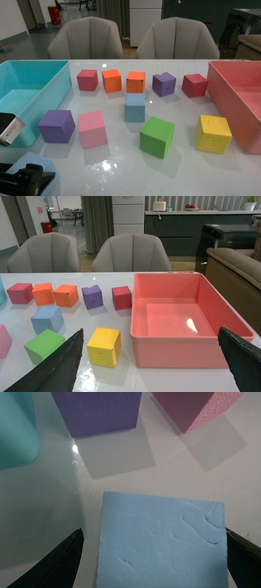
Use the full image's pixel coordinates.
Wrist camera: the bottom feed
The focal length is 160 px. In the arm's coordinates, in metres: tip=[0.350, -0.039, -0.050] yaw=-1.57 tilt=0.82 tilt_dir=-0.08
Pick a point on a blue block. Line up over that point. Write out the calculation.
Blue block: pixel (160, 544)
Spot straight below the gripper: (144, 526)
Offset right in the image ≈ 0.002 m
Offset up in the image ≈ -0.010 m
Image right, in the arm's axes = (cos(yaw), sin(yaw)) = (cos(-1.57), sin(-1.57)) = (0.001, -1.000)
Image up, in the arm's axes = (-sin(yaw), cos(yaw)) = (1.000, 0.001)
Move = offset right × image right + offset up × image up = 0.002 × (0.001, -1.000) + (-0.010) × (1.000, 0.001) = (-0.010, -0.002) m
Goal = tip + move = (0.350, -0.039) + (-0.010, -0.002) = (0.340, -0.041) m
Distance to move = √((-0.010)² + (-0.002)²) = 0.010 m
Already lined up (within 0.02 m)? 0.010 < 0.02, so yes
